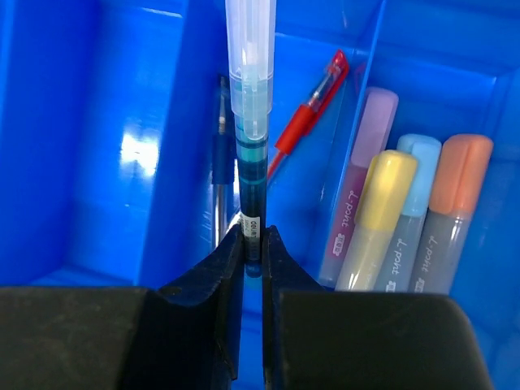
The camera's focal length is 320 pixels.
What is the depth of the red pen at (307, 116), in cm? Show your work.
Physical size ~ 1.4 cm
Endpoints: (296, 109), (316, 122)
Size in pixels = sqrt((316 - 296)**2 + (122 - 109)**2) = 24 px
Distance from the camera = focal length * physical size / size in pixels = 320 * 1.4 / 24 = 18.7 cm
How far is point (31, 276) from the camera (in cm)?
18.9
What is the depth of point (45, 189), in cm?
18.6
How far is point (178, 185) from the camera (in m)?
0.173
